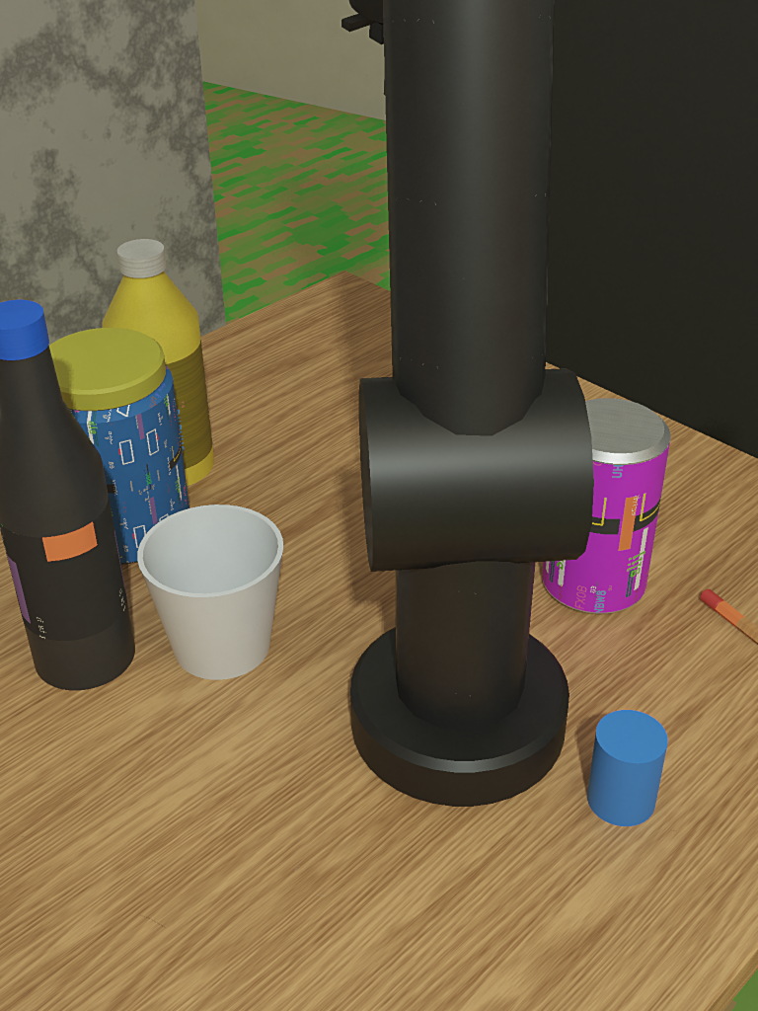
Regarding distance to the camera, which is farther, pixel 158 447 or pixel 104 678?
pixel 158 447

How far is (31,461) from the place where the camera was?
0.628m

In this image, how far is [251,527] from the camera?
28.81 inches

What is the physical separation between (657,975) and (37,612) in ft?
1.228

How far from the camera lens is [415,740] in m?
0.640

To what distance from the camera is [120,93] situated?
1.128 m

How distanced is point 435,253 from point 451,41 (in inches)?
3.27

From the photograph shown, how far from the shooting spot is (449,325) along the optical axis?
52.5cm

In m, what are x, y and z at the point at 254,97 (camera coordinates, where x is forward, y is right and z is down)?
(3.590, -0.364, -1.189)

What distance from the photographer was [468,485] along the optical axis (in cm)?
54.1

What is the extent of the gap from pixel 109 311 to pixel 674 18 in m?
0.630

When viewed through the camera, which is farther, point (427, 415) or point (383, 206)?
point (383, 206)

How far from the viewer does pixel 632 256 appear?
127.8 centimetres

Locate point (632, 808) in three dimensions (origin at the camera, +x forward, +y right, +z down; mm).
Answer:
(630, 129, 155)

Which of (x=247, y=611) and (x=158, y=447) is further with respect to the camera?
(x=158, y=447)

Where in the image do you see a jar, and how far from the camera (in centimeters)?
(126, 425), 74.1 centimeters

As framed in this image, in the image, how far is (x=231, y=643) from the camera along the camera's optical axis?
70.2 centimetres

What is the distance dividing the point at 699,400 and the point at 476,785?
0.768 metres

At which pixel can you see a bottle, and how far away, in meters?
(56, 517), 0.643 meters
